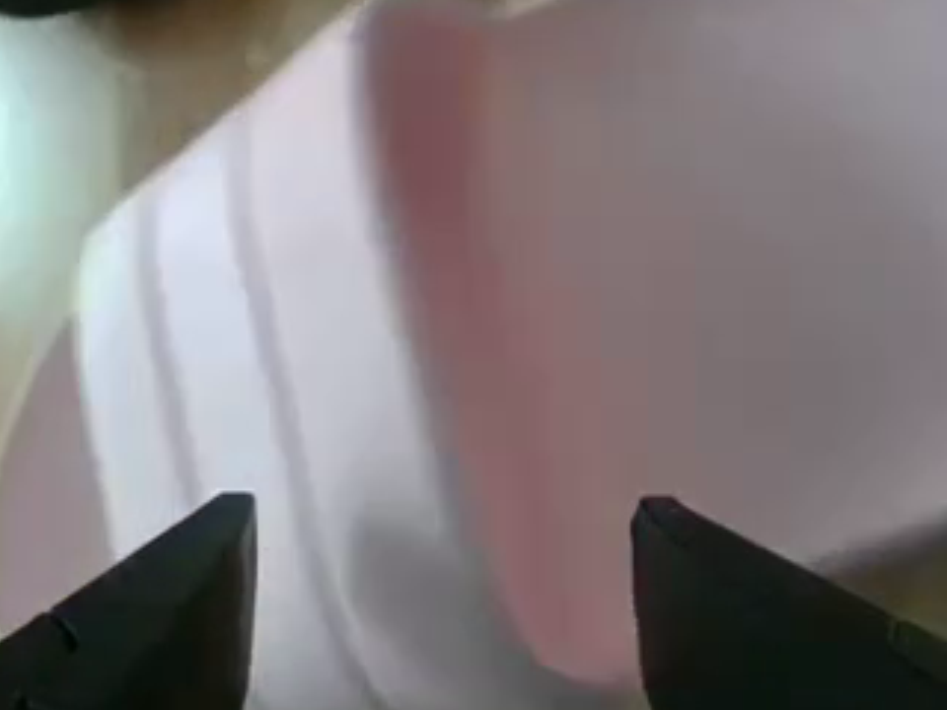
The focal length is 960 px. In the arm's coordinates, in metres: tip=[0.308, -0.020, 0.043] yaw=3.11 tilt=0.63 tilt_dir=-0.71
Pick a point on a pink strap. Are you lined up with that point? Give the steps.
Pink strap: pixel (424, 400)
Going straight down, the gripper lands at: (615, 496)
Gap right in the image: about -0.011 m
Gap up in the image: about 0.017 m
Image right, in the arm's axes = (cos(yaw), sin(yaw)) = (cos(3.11), sin(3.11)) = (-1.000, 0.032)
Image up, in the arm's axes = (-sin(yaw), cos(yaw)) = (-0.032, -1.000)
Move = gap right * image right + gap up * image up = -0.011 * (-1.000, 0.032) + 0.017 * (-0.032, -1.000) = (0.010, -0.017) m
Target = tip + move = (0.308, -0.020) + (0.010, -0.017) = (0.318, -0.037) m
Distance to move = sqrt(0.010^2 + (-0.017)^2) = 0.01972 m
Lined up (within 0.02 m)? 0.01972 < 0.02, so yes
